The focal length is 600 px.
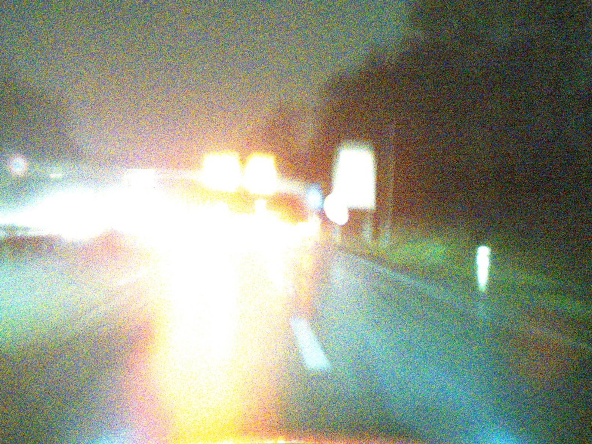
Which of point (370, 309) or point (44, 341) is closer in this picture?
point (44, 341)

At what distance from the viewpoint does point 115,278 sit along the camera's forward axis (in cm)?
1496

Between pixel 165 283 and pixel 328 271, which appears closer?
pixel 165 283

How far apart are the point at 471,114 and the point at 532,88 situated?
889cm

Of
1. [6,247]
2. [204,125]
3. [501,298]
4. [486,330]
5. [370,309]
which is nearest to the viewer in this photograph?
[486,330]

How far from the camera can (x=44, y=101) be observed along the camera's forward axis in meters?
23.8

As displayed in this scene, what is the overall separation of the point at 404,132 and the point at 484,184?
4959 millimetres

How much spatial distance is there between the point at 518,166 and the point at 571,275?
796 cm

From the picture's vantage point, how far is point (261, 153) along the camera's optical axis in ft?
262

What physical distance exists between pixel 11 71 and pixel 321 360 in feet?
69.9

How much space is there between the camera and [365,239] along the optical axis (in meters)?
40.2

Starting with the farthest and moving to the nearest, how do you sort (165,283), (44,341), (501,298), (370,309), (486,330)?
1. (165,283)
2. (501,298)
3. (370,309)
4. (486,330)
5. (44,341)

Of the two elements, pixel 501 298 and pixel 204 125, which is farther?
pixel 204 125

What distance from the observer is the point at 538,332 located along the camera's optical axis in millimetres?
8477

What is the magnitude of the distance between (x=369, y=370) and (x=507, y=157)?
53.6 ft

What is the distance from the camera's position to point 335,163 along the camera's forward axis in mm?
37185

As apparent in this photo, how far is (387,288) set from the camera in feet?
43.7

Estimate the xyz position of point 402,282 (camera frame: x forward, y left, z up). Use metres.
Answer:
(14.49, -2.57, -1.40)

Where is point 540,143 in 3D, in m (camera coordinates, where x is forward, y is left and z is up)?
(17.34, -7.07, 2.16)

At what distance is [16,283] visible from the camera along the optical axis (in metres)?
23.8

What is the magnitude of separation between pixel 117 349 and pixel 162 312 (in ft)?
9.50

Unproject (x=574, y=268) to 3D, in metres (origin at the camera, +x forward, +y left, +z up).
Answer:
(15.21, -7.05, -1.13)

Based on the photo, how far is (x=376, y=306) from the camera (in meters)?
10.5
